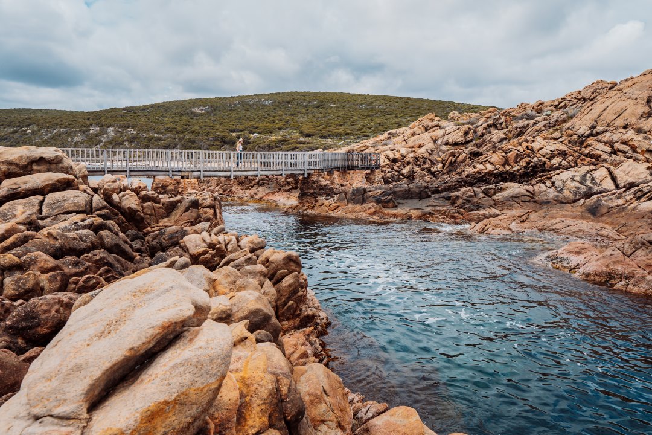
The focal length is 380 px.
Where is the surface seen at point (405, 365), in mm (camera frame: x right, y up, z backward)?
(2395, -4471, -11391)

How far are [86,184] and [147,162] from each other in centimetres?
1528

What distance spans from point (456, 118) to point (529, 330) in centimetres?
5858

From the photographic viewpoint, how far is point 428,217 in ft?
129

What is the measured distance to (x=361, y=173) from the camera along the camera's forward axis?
51625 mm

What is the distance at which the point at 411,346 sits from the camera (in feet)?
41.7

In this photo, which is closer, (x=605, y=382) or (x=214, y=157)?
(x=605, y=382)

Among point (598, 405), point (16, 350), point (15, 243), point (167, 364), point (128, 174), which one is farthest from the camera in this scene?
point (128, 174)

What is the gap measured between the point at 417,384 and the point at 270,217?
1375 inches

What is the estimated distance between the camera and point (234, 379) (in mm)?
6043

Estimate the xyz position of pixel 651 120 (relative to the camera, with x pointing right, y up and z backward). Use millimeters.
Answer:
(31584, 9413, -36688)

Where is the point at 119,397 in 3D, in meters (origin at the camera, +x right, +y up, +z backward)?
(-2.59, -2.26, -4.73)

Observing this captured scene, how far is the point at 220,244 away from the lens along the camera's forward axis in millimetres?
16125

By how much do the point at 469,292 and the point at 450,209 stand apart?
22.8 m

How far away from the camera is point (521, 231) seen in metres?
31.3

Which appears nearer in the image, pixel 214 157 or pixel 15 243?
pixel 15 243

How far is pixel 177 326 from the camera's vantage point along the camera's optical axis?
212 inches

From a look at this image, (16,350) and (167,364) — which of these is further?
(16,350)

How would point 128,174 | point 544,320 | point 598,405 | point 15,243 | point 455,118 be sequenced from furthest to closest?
point 455,118, point 128,174, point 544,320, point 15,243, point 598,405

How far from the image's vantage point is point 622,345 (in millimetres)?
12211

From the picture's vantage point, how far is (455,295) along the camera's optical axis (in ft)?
57.0

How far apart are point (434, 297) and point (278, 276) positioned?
7.57 metres

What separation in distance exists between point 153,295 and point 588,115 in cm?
4915
